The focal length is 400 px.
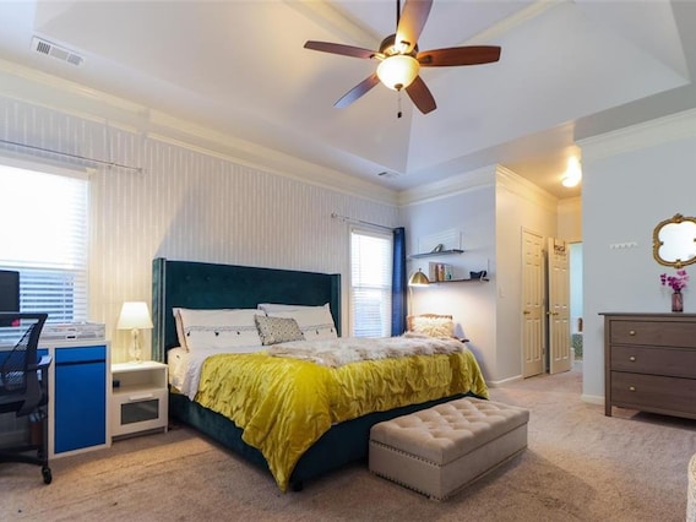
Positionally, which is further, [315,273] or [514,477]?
[315,273]

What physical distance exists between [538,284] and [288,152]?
4265mm

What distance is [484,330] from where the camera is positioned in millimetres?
5247

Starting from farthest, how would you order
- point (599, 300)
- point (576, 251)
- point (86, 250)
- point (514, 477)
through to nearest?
point (576, 251) → point (599, 300) → point (86, 250) → point (514, 477)

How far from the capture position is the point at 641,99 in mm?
3540

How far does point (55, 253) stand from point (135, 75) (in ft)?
5.25

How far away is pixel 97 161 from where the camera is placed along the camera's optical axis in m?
3.58

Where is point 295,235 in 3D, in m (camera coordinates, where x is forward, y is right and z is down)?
(5.09, -0.66, -0.32)

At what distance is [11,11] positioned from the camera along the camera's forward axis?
8.58 ft

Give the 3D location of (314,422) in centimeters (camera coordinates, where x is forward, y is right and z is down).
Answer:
(224, -19, 90)

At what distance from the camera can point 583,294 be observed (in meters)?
4.45

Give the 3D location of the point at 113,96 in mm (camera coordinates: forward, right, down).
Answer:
(3557, -2078, -1462)

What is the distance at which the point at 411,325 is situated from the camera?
5.81m

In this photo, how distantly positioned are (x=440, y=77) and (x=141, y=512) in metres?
4.30

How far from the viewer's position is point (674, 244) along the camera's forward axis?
3.86m

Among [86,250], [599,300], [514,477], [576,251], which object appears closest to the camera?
[514,477]

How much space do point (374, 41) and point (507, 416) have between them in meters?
3.30

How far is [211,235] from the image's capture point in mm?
4333

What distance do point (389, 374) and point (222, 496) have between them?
126 cm

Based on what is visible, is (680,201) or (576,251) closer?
(680,201)

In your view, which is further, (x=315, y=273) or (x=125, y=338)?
(x=315, y=273)

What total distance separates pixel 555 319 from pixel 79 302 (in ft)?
21.0

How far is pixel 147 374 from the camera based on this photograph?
3613mm
